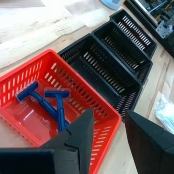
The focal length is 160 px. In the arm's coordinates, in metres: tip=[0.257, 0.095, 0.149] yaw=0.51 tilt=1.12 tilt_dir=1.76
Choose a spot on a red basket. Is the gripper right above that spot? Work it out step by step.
Red basket: pixel (30, 115)
Going straight down, the gripper lands at: (43, 161)
Error right in the picture ≈ -0.033 m
Error up in the picture ≈ 0.055 m
Picture right, in the arm's axes = (cos(yaw), sin(yaw)) = (cos(0.51), sin(0.51)) = (0.873, 0.488)
Picture up, in the arm's axes = (-sin(yaw), cos(yaw)) = (-0.488, 0.873)
Move = error right * picture right + error up * picture up = -0.033 * (0.873, 0.488) + 0.055 * (-0.488, 0.873) = (-0.056, 0.032) m
New position = tip + move = (0.257, 0.095) + (-0.056, 0.032) = (0.201, 0.127) m
Distance to move = sqrt((-0.056)^2 + 0.032^2) = 0.064 m
Lined up (within 0.02 m)? 0.064 >= 0.02, so no
